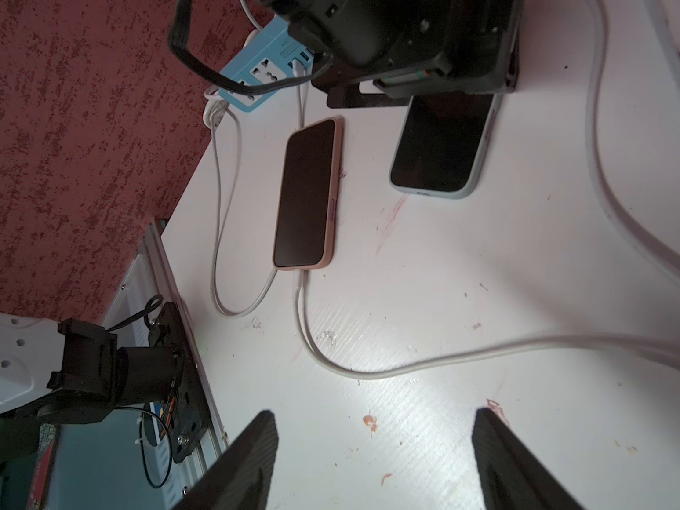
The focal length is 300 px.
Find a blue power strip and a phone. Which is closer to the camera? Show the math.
Blue power strip: at (263, 63), depth ≈ 36.6 cm
Phone: at (303, 244), depth ≈ 29.3 cm
Depths: 29.3 < 36.6
Answer: phone
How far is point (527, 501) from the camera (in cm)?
6.5
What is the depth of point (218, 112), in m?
0.479
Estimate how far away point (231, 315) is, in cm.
35.9
